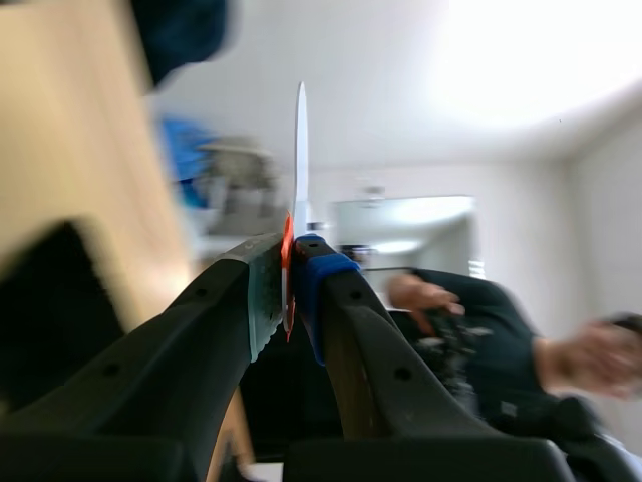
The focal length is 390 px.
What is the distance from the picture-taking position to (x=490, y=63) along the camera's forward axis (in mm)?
1478

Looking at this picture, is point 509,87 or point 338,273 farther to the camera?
point 509,87

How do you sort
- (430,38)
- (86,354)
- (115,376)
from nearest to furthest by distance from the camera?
(115,376) < (86,354) < (430,38)

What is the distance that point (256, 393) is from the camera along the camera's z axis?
0.913 metres

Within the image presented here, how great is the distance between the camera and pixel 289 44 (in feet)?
4.517

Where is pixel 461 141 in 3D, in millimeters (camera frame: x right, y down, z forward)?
(726, -526, 2111)

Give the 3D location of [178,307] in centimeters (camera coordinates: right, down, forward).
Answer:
(-3.1, 1.4, 8.1)

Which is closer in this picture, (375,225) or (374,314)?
(374,314)

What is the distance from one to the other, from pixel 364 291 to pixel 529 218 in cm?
259.4

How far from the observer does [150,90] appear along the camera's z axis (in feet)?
1.937

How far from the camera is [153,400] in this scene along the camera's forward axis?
0.064m

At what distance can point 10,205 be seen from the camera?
0.151m

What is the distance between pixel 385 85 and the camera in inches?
63.68

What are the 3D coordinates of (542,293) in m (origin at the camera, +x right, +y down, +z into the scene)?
(1.276, 0.327, 2.311)

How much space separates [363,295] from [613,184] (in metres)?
2.474

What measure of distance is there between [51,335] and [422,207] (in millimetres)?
2526

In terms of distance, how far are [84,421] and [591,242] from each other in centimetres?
268.7

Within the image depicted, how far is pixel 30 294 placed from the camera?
0.478 feet

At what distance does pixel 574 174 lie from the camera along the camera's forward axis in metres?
2.367

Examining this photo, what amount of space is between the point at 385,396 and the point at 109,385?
4.3cm

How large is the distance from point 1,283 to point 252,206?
2448 mm

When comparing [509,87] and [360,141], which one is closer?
[509,87]

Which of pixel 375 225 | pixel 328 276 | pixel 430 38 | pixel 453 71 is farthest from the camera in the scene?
pixel 375 225
